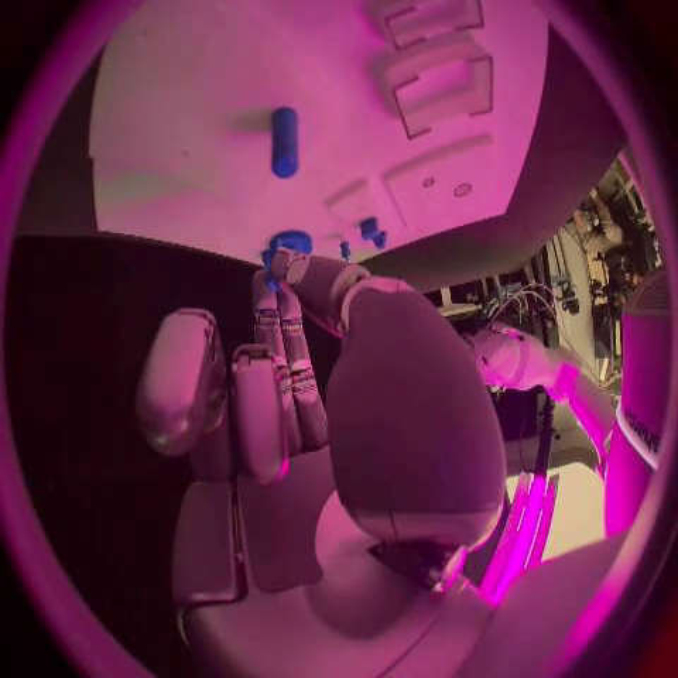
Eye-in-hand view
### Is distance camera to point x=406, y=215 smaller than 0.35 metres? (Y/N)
Y

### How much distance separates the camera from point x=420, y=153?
0.134 metres

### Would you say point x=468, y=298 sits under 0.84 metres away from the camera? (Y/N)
N

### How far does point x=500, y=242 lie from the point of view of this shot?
0.301 metres

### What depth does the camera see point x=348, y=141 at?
0.123 metres

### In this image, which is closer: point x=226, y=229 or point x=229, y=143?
point x=229, y=143

